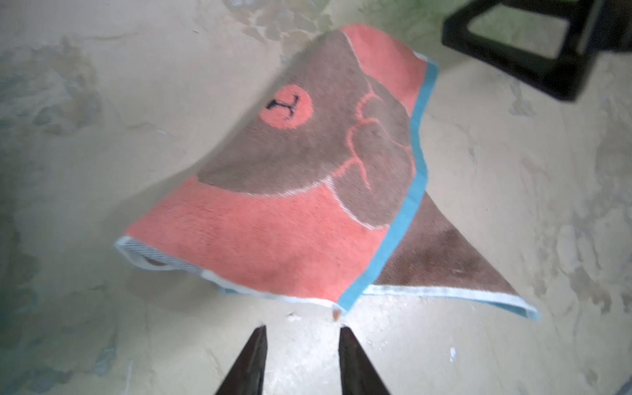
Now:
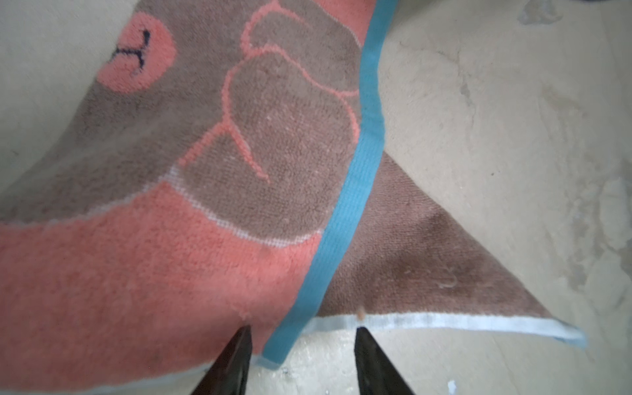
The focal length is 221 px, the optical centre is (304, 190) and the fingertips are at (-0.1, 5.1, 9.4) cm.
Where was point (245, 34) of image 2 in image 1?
[358, 109]
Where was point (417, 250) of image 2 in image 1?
[437, 250]
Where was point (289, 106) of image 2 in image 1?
[384, 153]
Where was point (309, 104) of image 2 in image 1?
[392, 153]
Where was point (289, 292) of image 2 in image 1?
[366, 259]
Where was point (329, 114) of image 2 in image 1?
[401, 159]
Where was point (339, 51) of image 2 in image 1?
[398, 119]
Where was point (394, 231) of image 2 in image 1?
[422, 237]
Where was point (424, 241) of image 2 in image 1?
[442, 245]
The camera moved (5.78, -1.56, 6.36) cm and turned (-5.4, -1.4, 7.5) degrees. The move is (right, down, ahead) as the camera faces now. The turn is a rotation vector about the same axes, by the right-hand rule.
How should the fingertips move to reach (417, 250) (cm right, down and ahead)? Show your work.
In image 1: (437, 250)
Lens distortion: small
Corrected for the turn = (437, 250) rotated by (5.4, 1.4, -7.5) degrees = (447, 211)
Shift in y = 211 − 250 = -39 px
Pixels from centre = 211 − 190 = 21 px
Depth = (focal length × move down − pixels from centre × move ahead) / shift = (221 × (-1.56) − 21 × 6.36) / (-39) = (-344.76 − 133.56) / (-39) = -478.32 / (-39) = 12.3 cm
Right of the camera ≈ 6.4 cm
Down from the camera ≈ 3.1 cm
From the fingertips = (right, down, depth) − fingertips = (6.4, 3.1, 12.3) − (-0.1, 5.1, 9.4) = (6.5, -2.0, 2.9) cm
Would closing now pinch that exact spot? no
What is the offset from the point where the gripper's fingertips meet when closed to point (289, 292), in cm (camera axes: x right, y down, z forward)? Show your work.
In image 1: (366, 259)
Lens distortion: small
Corrected for the turn = (366, 259) rotated by (5.4, 1.4, -7.5) degrees = (377, 228)
Shift in x = 377 − 289 = 88 px
Pixels from centre = 377 − 304 = 73 px
Depth = (focal length × move right − pixels from centre × move ahead) / shift = (221 × 5.78 − 73 × 6.36) / 88 = (1277.38 − 464.28) / 88 = 813.1 / 88 = 9.2 cm
Right of the camera ≈ -0.6 cm
Down from the camera ≈ 4.0 cm
From the fingertips = (right, down, depth) − fingertips = (-0.6, 4.0, 9.2) − (-0.1, 5.1, 9.4) = (-0.5, -1.1, -0.2) cm
Would closing now pinch that exact spot? maybe
